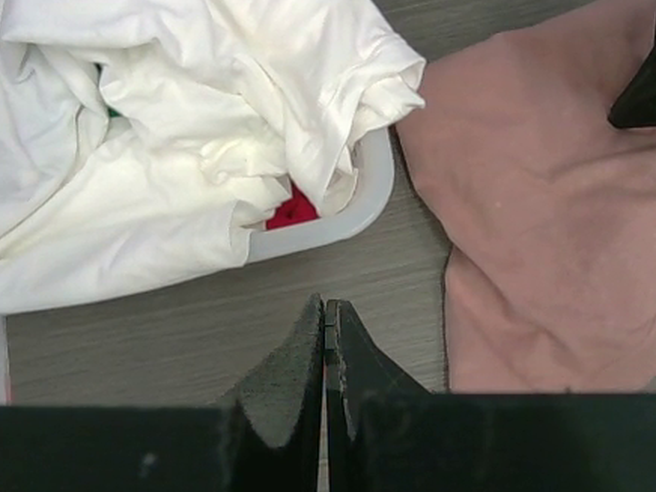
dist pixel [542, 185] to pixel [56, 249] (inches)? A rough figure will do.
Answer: 11 in
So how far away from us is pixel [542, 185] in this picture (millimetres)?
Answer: 368 mm
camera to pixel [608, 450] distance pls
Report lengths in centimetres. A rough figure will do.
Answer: 3 cm
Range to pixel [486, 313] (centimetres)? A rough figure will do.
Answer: 37 cm
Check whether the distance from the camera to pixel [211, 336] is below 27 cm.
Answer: no
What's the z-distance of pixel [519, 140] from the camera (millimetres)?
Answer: 374 mm
